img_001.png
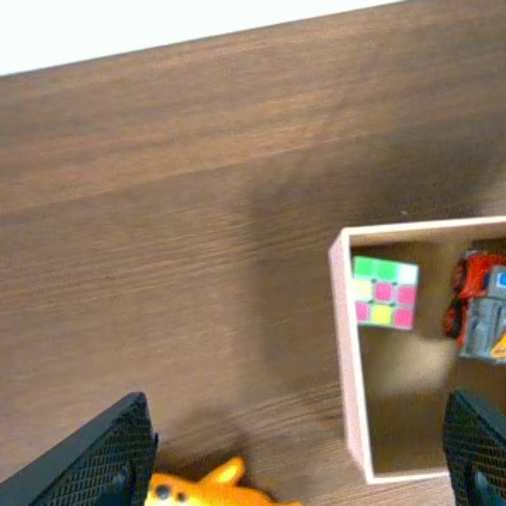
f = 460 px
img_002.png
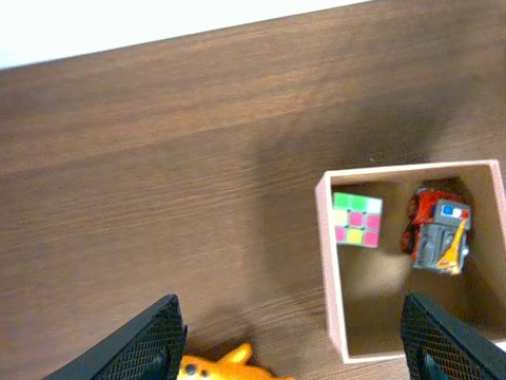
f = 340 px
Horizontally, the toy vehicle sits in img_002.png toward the right.
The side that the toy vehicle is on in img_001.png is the right.
